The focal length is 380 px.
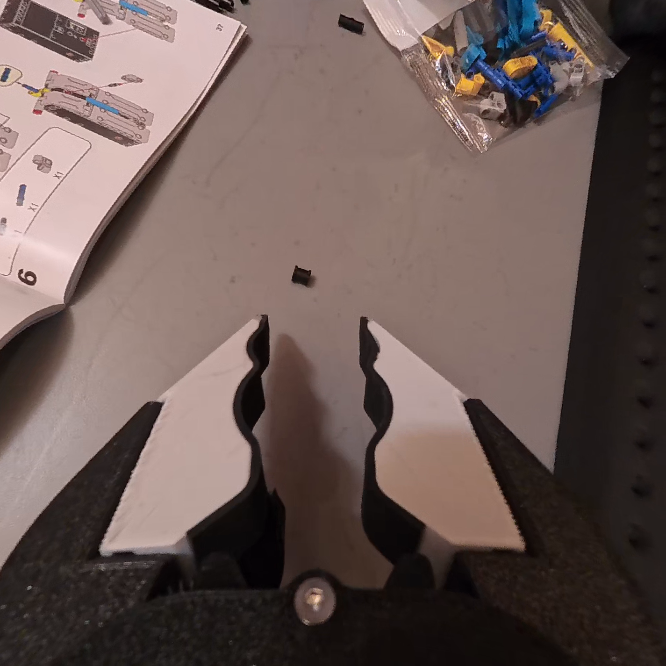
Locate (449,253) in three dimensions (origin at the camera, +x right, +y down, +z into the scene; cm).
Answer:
(6.3, -4.3, 21.0)

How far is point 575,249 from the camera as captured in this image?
233 millimetres

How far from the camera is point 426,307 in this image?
0.641ft

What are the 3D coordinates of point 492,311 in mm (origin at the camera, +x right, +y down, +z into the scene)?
(84, -11, 204)

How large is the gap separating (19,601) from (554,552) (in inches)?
3.24

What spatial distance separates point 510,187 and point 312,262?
0.137 m

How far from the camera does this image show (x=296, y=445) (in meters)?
0.157

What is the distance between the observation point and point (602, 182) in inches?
9.75

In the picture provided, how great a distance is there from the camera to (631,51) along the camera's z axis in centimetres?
29.0

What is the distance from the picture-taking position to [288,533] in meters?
0.145

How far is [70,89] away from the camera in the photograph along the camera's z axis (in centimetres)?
17.7

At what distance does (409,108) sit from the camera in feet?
0.783

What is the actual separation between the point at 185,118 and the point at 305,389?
0.148m

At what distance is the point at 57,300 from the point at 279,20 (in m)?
0.209

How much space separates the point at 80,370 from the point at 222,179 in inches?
4.39

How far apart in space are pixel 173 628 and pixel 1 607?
1.09 inches

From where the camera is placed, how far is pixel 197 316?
165 mm

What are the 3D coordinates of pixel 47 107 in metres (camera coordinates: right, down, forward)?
(-0.127, -0.099, 0.169)
